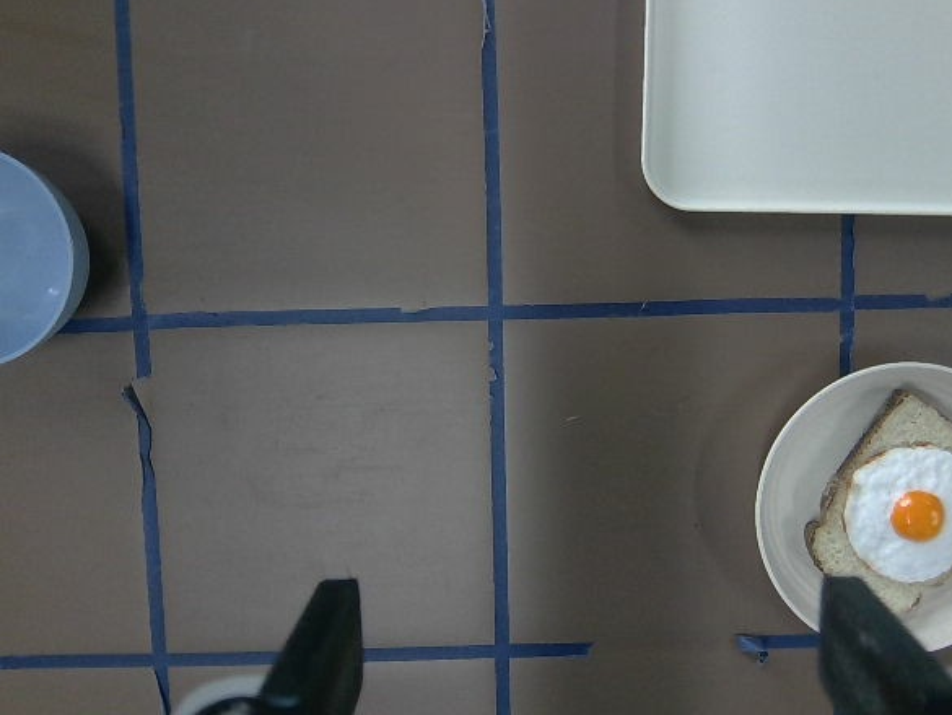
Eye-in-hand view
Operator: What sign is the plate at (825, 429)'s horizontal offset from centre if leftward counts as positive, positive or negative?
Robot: Negative
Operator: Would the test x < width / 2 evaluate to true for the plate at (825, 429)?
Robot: No
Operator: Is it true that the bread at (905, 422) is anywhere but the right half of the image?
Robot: No
